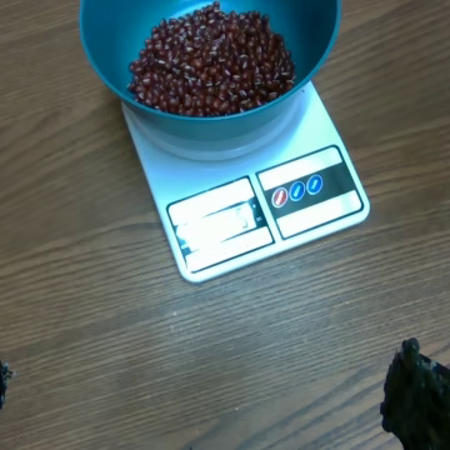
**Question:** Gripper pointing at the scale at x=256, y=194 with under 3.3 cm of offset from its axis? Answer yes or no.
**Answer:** no

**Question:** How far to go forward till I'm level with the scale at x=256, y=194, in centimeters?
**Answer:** 21.7

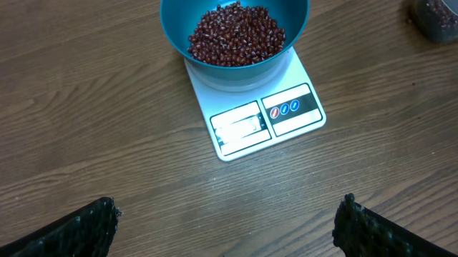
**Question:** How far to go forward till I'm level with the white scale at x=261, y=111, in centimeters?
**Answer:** 21.8

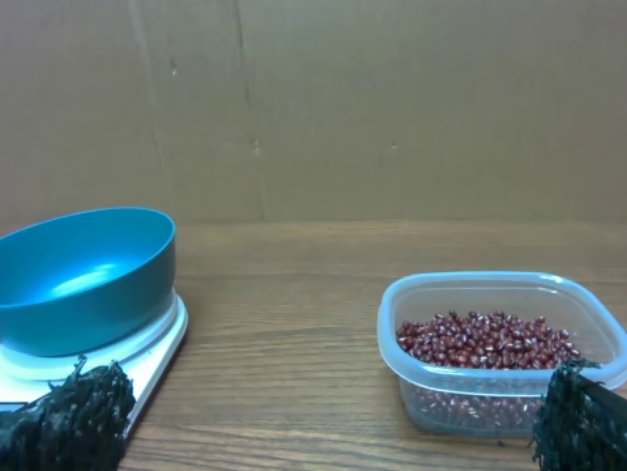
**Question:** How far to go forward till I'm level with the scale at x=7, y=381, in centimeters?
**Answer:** 17.6

